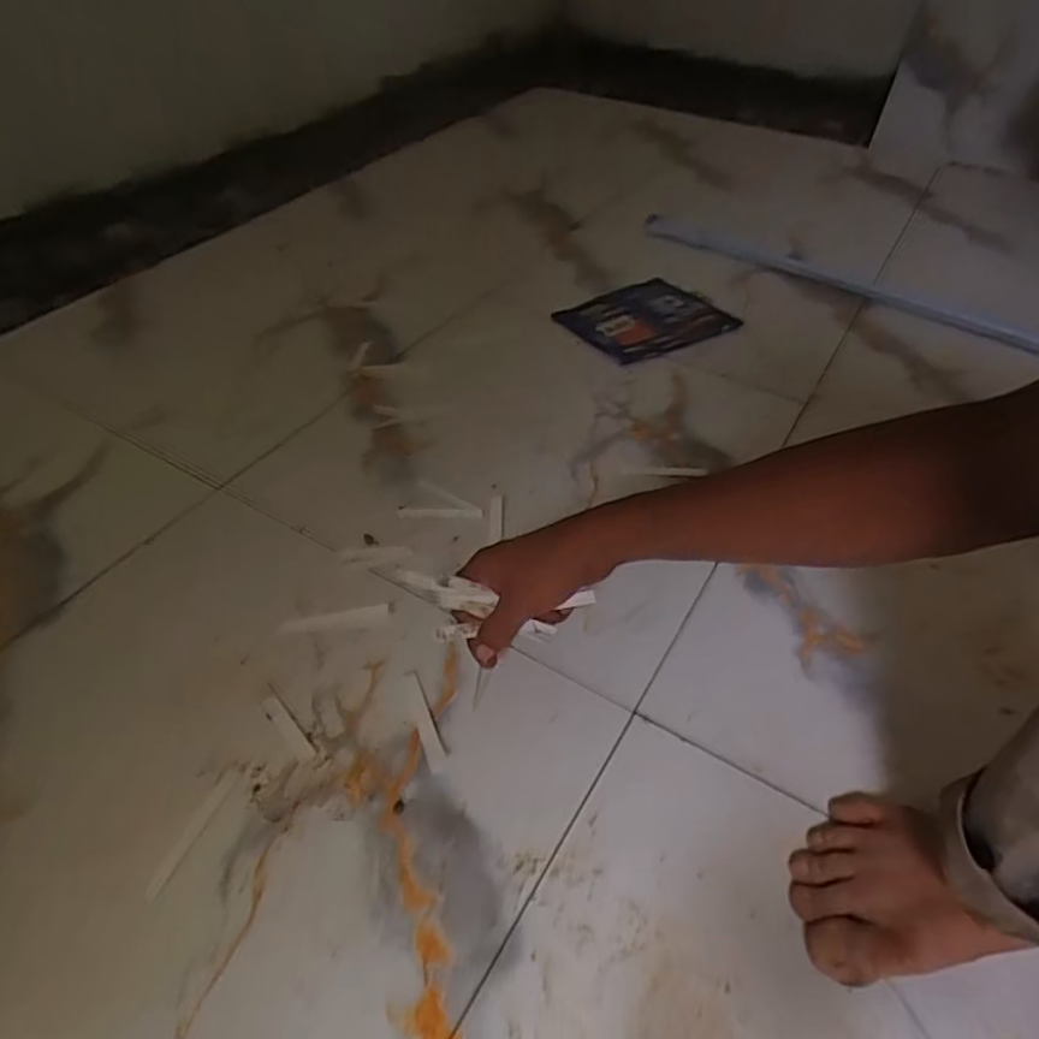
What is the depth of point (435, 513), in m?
0.729
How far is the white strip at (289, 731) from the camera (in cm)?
56.9
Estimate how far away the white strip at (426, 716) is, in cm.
57.9
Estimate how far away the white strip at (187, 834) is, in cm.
51.2
